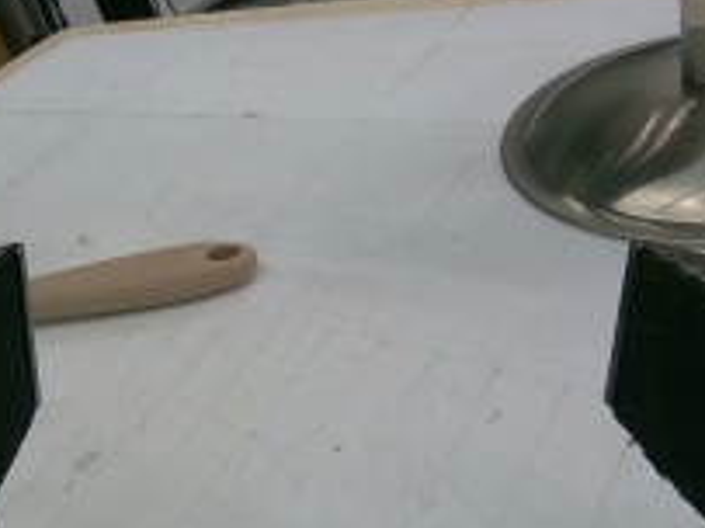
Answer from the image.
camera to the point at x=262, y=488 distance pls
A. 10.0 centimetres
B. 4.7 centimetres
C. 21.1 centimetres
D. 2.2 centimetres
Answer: C.
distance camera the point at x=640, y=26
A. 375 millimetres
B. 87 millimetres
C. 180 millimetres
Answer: A.
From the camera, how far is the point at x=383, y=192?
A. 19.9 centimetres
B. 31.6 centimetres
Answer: B.
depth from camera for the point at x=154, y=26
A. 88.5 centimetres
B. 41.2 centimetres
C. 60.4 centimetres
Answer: C.
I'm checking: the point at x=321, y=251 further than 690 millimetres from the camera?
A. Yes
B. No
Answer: B.
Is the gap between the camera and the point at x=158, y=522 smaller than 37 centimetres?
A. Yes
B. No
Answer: A.
